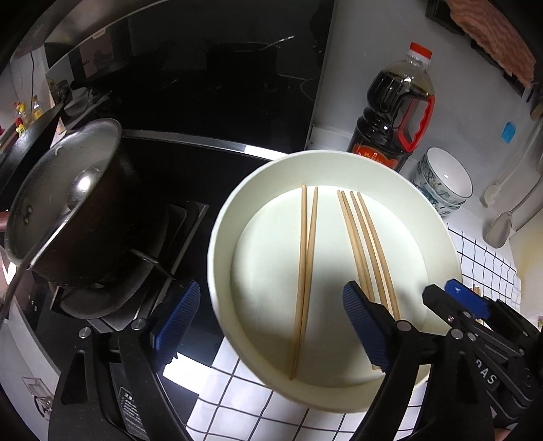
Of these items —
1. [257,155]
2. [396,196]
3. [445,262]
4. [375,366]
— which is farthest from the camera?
[257,155]

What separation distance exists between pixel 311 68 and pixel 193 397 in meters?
0.415

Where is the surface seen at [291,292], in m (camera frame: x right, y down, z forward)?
(0.021, 0.069, 0.211)

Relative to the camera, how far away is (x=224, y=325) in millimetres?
137

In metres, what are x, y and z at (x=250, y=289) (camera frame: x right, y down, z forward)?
(-0.022, 0.065, 0.210)

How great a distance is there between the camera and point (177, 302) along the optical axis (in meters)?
0.084

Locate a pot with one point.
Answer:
(61, 204)

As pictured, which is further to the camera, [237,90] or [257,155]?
[257,155]

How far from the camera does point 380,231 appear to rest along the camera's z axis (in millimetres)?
260

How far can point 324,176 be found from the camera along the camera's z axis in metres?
0.278

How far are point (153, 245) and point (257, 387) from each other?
188 mm

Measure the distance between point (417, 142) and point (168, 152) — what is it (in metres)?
0.430

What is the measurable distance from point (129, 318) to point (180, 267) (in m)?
0.096

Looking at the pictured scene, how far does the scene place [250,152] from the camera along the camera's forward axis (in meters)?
0.351

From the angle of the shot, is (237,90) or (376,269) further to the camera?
(237,90)

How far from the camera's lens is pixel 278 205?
26.7cm

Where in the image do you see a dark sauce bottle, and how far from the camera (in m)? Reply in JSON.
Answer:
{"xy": [390, 112], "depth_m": 0.210}

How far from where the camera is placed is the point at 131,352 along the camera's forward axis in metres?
0.051

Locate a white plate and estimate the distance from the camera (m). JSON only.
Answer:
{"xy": [224, 237], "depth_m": 0.197}

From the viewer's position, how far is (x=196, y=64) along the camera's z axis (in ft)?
0.779
